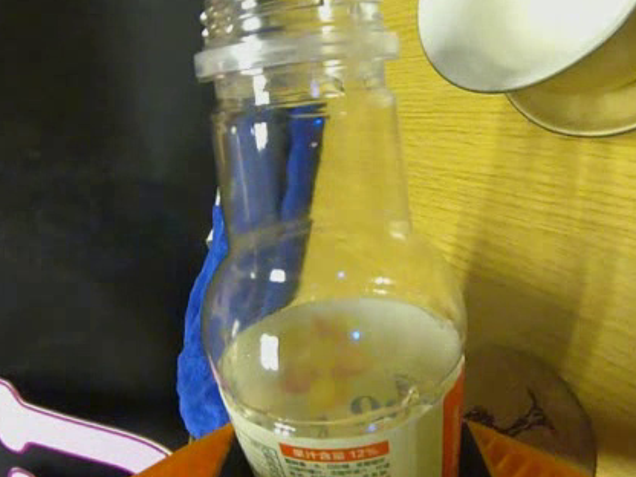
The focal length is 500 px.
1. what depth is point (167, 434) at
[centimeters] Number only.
55.9
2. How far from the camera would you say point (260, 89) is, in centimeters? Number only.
8.2
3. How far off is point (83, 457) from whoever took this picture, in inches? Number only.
20.0
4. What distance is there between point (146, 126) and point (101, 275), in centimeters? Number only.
18.3
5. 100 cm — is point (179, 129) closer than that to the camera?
Yes
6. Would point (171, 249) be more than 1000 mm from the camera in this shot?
No
